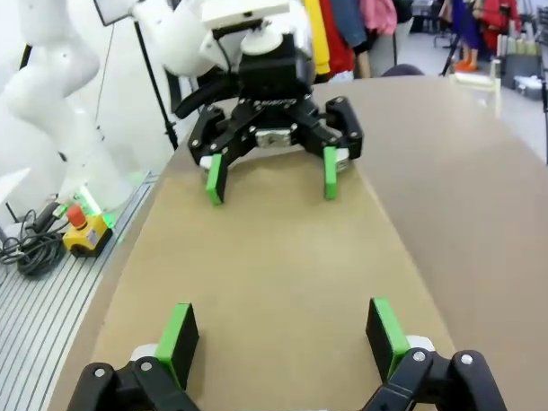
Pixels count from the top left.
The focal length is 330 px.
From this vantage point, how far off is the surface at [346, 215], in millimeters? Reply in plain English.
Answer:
The camera is separated from the surface at [346, 215] by 226 millimeters.
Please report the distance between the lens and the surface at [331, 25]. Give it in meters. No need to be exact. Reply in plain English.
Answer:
The distance between the lens and the surface at [331, 25] is 1.42 meters.
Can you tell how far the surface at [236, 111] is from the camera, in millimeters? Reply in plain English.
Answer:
The distance between the lens and the surface at [236, 111] is 301 millimeters.
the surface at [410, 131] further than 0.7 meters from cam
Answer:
no
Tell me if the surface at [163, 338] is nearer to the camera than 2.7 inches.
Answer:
no
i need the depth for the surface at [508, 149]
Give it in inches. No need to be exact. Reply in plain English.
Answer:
The z-distance from the camera to the surface at [508, 149] is 15 inches.
